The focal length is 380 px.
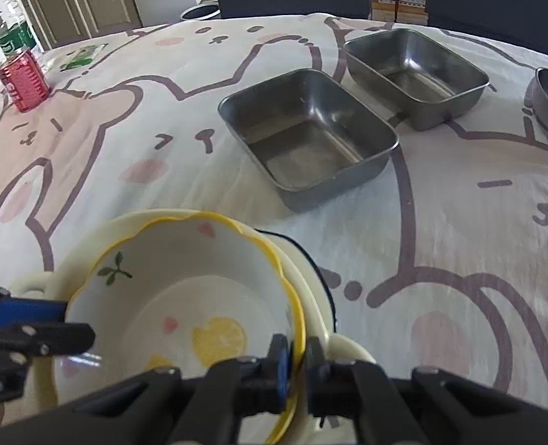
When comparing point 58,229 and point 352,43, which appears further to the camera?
point 352,43

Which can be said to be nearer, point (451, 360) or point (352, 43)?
point (451, 360)

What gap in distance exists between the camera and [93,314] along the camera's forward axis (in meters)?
0.18

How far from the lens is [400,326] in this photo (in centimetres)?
22.9

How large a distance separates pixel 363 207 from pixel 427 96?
0.570ft

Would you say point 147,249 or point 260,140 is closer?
point 147,249

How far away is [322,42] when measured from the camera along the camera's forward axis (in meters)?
0.45

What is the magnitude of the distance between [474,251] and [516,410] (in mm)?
221

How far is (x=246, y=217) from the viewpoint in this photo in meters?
0.30

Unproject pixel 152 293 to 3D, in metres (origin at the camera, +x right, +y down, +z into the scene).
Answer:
(-0.066, 0.037, 0.193)

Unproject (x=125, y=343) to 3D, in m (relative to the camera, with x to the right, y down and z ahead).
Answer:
(-0.082, 0.064, 0.186)

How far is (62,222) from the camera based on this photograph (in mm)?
328

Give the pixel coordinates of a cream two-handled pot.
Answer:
(338, 344)

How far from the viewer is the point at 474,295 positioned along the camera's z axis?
0.23m

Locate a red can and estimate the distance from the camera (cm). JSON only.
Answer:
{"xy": [23, 86], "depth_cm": 45.8}

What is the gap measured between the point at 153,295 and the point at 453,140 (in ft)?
0.97

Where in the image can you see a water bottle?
(7,23)

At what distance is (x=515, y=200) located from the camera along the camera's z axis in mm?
276

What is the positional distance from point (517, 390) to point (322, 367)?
182 mm

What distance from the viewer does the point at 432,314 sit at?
230mm
